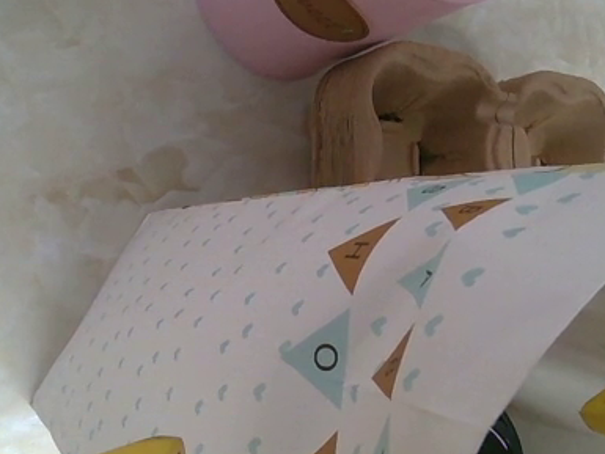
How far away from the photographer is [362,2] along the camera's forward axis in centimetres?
26.4

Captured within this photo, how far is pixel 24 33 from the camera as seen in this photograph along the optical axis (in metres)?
0.290

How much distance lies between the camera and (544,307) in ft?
0.234

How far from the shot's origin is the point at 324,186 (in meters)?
0.321

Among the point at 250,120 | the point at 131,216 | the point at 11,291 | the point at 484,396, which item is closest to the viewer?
the point at 484,396

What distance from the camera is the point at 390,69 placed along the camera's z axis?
308 millimetres

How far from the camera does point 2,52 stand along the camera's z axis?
28.4cm

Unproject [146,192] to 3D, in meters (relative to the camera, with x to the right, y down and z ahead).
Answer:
(-0.081, -0.018, 0.319)

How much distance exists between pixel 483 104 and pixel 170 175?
0.177 metres

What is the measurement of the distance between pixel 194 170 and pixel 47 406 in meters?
0.141

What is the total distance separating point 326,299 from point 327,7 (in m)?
0.196

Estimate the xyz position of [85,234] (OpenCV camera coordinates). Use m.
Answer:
(-0.107, 0.004, 0.301)

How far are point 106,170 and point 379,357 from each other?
0.249 meters

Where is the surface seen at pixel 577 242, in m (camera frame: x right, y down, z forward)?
(0.033, 0.002, 0.076)

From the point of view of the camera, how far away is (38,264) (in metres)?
0.289

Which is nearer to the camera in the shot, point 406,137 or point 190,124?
point 190,124

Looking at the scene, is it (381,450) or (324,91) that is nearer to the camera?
(381,450)

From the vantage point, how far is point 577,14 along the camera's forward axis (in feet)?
1.728

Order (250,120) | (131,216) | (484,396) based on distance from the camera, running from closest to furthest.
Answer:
1. (484,396)
2. (131,216)
3. (250,120)

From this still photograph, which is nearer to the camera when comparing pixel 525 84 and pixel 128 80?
pixel 128 80

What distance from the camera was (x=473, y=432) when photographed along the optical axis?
0.070m

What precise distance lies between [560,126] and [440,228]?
1.148ft

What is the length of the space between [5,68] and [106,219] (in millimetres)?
84
